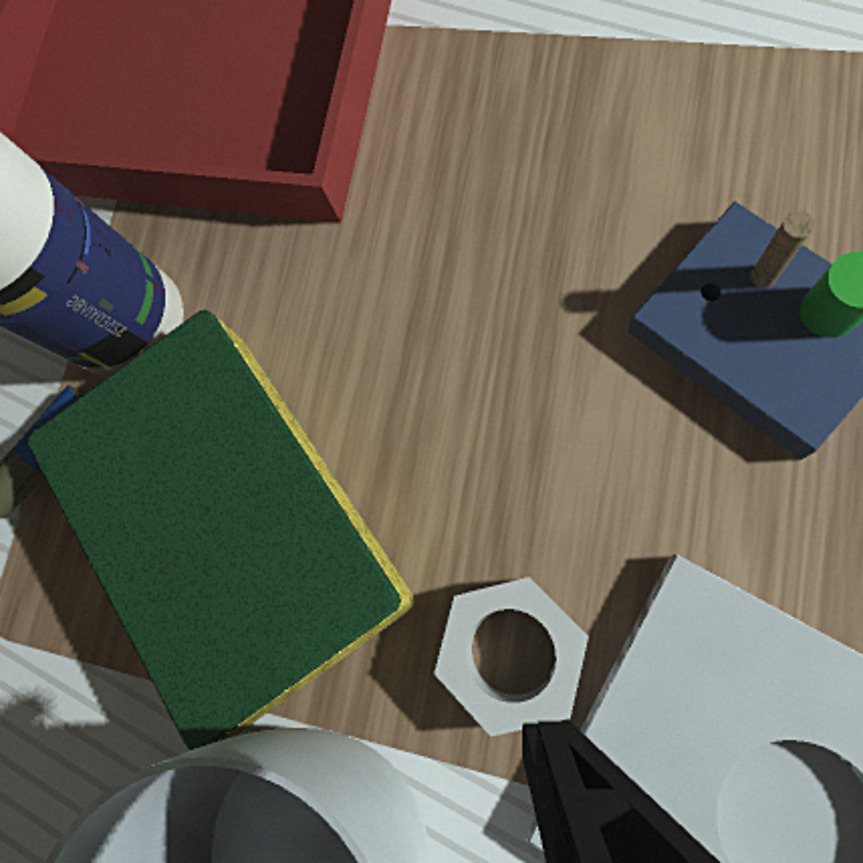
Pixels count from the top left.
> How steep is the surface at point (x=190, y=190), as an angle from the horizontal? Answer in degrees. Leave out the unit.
90
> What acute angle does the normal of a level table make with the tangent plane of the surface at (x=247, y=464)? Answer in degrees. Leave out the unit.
90
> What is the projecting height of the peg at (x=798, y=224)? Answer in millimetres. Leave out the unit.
36
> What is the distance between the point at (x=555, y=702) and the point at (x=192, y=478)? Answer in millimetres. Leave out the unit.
123
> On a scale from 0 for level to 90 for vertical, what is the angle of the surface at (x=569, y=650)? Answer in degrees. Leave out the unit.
0
